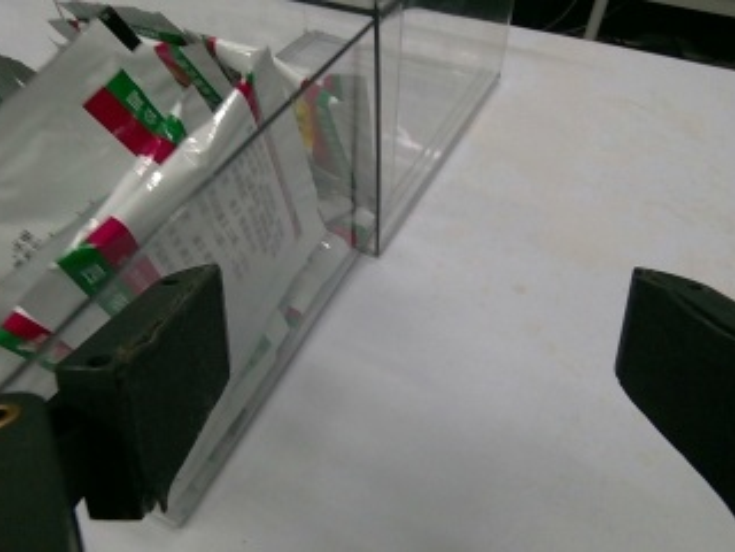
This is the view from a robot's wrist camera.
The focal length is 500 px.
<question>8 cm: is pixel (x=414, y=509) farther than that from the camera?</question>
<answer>yep</answer>
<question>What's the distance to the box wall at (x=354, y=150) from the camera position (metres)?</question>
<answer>0.176 m</answer>
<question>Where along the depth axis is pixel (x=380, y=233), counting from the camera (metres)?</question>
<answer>0.224 m</answer>
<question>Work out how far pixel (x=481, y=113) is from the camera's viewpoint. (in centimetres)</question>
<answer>31.0 cm</answer>
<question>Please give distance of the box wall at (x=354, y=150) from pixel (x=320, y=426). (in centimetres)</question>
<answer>9.9 cm</answer>
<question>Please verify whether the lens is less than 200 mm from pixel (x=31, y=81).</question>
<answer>yep</answer>
